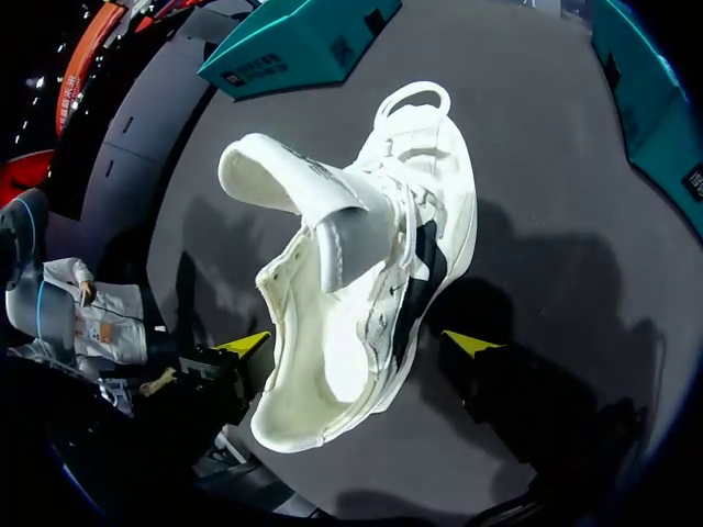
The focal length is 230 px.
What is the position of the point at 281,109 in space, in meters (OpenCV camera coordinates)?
(-0.130, -0.249, 0.335)

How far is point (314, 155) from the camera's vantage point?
277 millimetres

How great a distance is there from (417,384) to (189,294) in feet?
1.470

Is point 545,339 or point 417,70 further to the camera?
point 417,70

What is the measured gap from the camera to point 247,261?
11.92 inches

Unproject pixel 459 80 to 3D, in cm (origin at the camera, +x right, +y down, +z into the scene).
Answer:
(12.4, -20.7, 20.3)

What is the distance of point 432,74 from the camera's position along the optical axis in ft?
0.722

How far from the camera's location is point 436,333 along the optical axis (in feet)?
0.608

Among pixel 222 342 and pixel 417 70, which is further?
pixel 222 342

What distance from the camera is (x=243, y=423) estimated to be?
275mm

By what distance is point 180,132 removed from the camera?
1.581 meters

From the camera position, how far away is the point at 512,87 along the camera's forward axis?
17.2 centimetres

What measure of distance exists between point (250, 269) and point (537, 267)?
1.086 ft

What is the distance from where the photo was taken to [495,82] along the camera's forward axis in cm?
18.2

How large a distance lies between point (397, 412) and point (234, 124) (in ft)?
1.915

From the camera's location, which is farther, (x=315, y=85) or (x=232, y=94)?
(x=232, y=94)

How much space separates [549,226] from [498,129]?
11.0 centimetres
